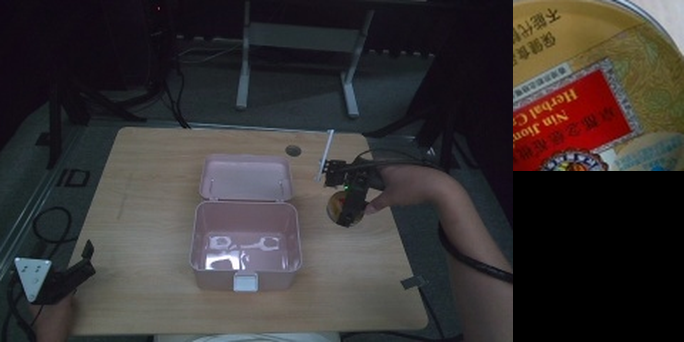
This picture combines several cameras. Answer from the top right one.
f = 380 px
Query: How far off is the round gold candy tin at x=553, y=121 from whoever took this picture?
Result: About 3 in from the camera.
Query: Could you check if point x=649, y=157 is closer to the camera than 5 in? (Y/N)
Result: Y.
Query: What is the direct line distance between the round gold candy tin at x=553, y=121 and point x=649, y=157?
Result: ~1 in
Query: At what distance from the camera does point x=630, y=30 appear?
Result: 3 in or so.
Query: Can you tell how far point x=513, y=145 is from the camera?
Result: Somewhere near 3 in.
Query: What distance is point x=545, y=4 from the camera at?
Result: It's about 3 in away.
